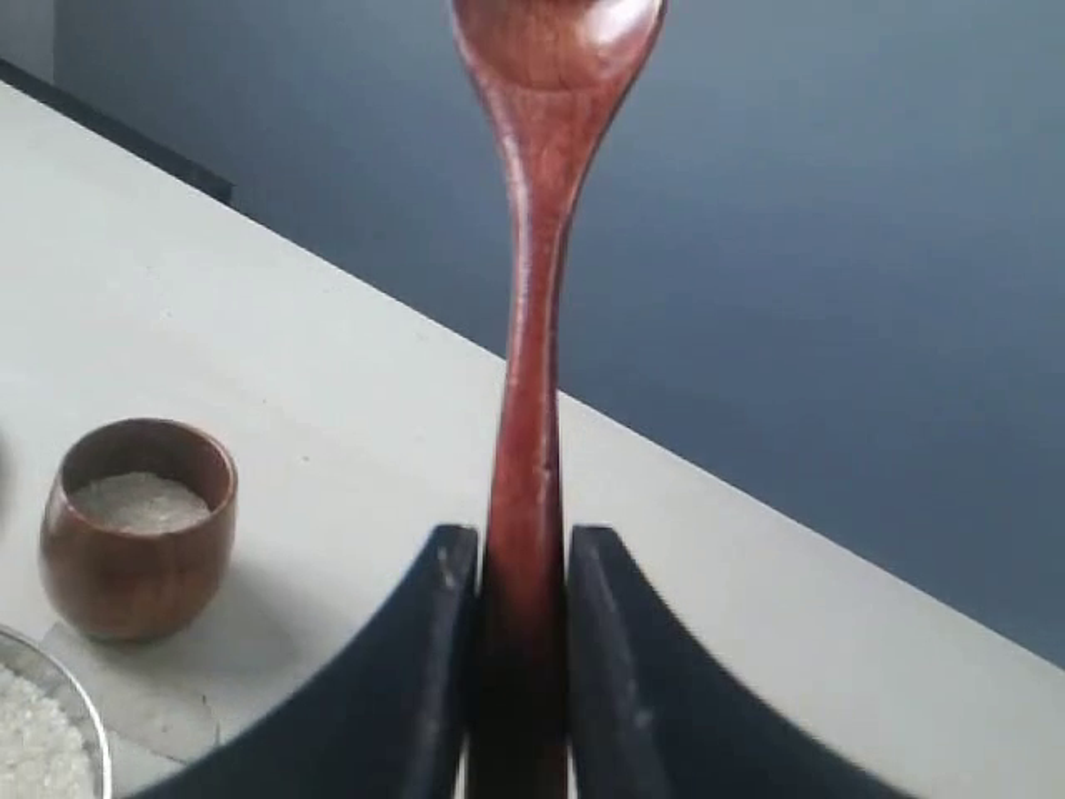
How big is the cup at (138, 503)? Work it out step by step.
Real size: about 9.3 cm
Opposite edges: (138, 418), (138, 641)
Size in pixels = 641 - 418 = 223 px
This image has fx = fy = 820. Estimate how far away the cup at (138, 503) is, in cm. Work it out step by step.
Depth = focal length * real size / size in pixels = 820 * 9.3 / 223 = 34.2 cm
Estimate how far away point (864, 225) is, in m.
0.733
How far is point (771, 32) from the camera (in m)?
0.685
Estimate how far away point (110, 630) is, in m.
0.337
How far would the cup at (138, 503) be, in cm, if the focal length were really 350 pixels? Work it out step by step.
Depth = focal length * real size / size in pixels = 350 * 9.3 / 223 = 14.6 cm
